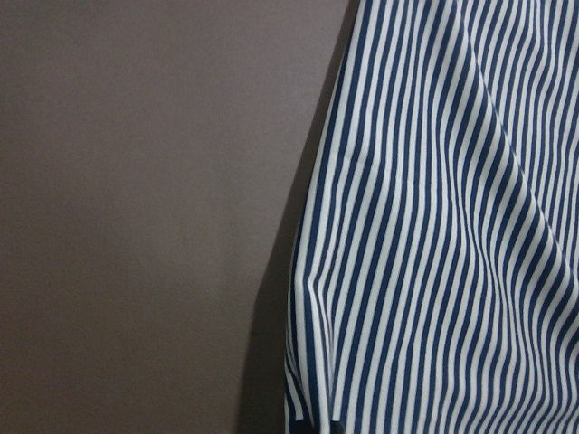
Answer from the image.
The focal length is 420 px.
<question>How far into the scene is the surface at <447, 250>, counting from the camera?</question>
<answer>19.9 centimeters</answer>
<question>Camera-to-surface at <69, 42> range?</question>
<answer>15.2 centimeters</answer>
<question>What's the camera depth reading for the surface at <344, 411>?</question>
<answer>17.7 centimeters</answer>
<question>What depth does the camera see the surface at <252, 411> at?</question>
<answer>16.2 centimeters</answer>
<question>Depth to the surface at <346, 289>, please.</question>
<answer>18.3 centimeters</answer>
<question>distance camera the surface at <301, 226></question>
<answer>17.4 centimeters</answer>
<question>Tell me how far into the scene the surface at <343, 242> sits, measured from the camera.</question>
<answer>18.3 centimeters</answer>
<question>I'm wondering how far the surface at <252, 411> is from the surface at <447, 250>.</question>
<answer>11.3 centimeters</answer>
